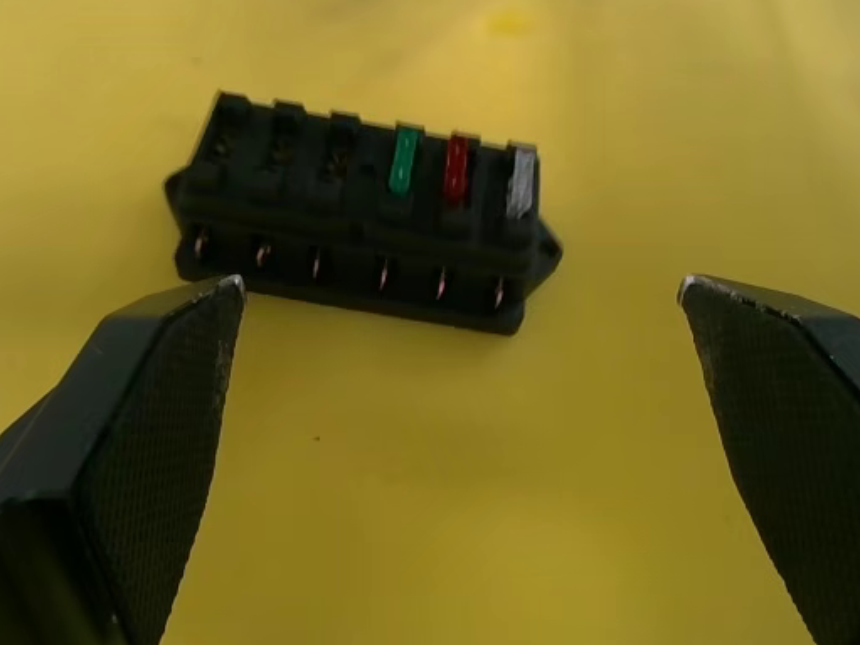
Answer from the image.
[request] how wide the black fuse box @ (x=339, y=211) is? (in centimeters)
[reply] 4.5 cm
